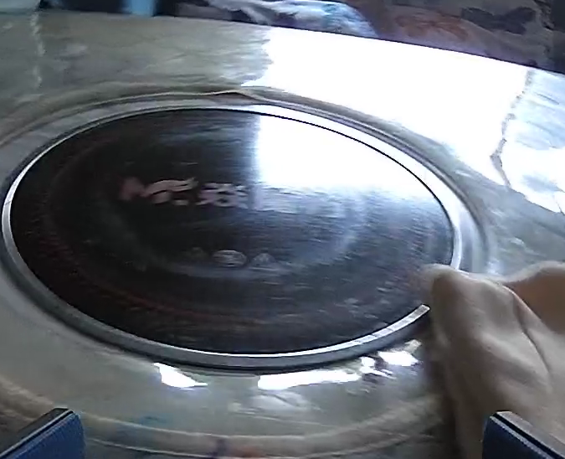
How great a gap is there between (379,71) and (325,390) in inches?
14.37

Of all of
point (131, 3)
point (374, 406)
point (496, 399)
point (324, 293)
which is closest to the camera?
point (496, 399)

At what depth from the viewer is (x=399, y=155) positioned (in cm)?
38.3

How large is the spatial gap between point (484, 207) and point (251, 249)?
14.1 cm

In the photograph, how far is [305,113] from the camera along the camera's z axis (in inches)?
16.46

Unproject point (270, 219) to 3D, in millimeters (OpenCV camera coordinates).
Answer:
(-6, -5, 300)

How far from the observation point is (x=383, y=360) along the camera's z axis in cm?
22.6

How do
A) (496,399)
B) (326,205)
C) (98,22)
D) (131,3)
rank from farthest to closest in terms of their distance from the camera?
(131,3) > (98,22) > (326,205) > (496,399)

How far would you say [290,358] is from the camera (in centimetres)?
22.2

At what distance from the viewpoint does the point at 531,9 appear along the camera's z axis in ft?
6.145

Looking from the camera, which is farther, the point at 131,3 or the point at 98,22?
the point at 131,3

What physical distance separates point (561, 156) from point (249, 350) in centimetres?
30.6

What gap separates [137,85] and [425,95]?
222 millimetres

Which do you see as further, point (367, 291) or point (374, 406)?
point (367, 291)

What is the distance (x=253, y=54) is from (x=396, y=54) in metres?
0.146

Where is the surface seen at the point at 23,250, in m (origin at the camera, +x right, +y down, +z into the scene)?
(-0.112, 0.008, 0.255)

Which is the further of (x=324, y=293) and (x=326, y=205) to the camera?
(x=326, y=205)

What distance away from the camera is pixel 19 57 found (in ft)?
1.498

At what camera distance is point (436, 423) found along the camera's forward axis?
19.8 centimetres

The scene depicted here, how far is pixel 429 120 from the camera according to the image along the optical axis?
435 millimetres

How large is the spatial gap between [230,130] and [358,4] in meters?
1.631

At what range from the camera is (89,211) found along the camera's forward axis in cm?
28.7

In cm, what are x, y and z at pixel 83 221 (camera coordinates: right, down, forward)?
(-9.2, -0.4, 28.0)
